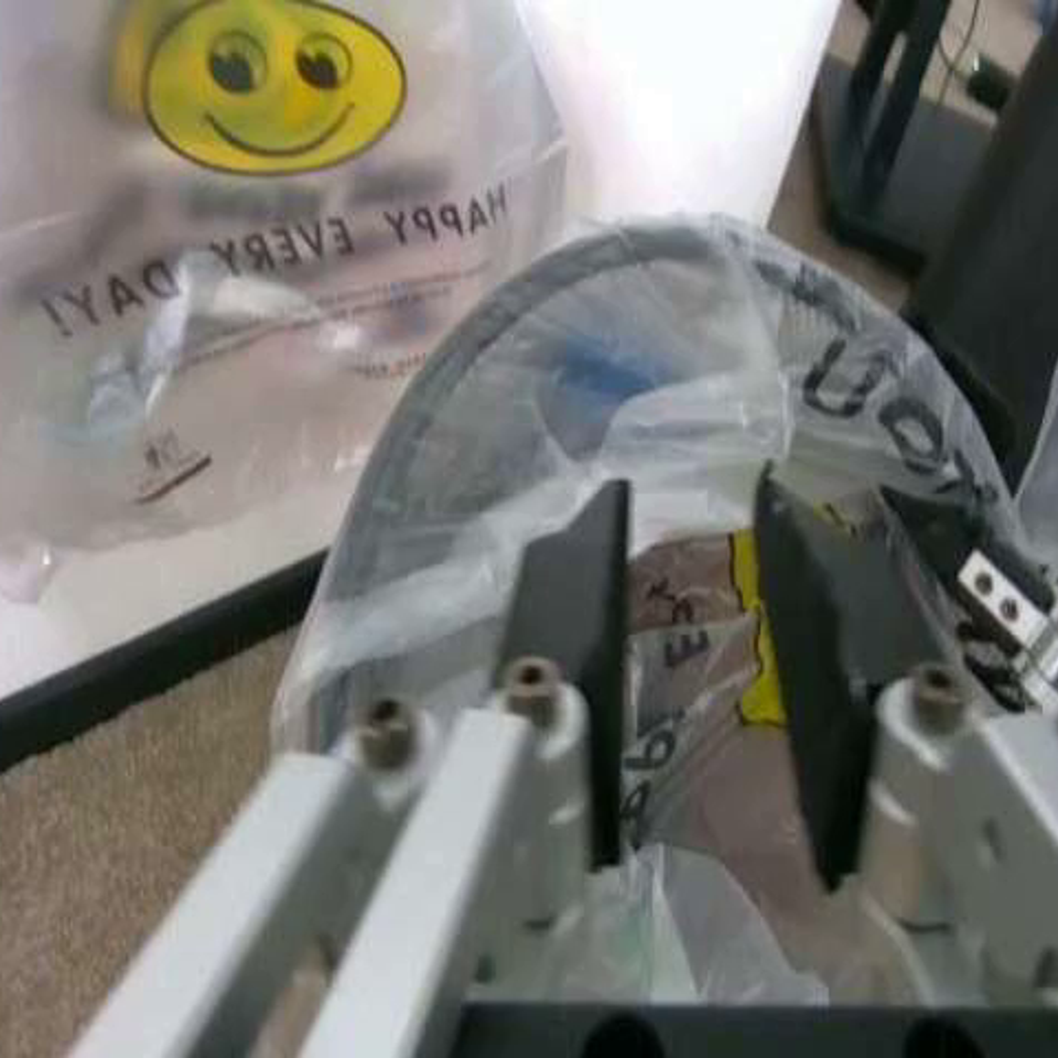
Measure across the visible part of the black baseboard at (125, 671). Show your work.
True size ≈ 3.7 cm
Endpoints: (115, 648), (138, 698)
Size in the image = √((138 − 115)² + (698 − 648)²) = 55 px
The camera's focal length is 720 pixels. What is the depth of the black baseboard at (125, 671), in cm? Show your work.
Distance from the camera = focal length × true size / size in the image = 720 × 3.7 / 55 = 48.4 cm
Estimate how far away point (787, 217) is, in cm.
112.1
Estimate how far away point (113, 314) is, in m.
0.311
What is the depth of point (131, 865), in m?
0.474
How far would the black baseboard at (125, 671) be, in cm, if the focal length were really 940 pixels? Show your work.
Distance from the camera = focal length × true size / size in the image = 940 × 3.7 / 55 = 63.2 cm
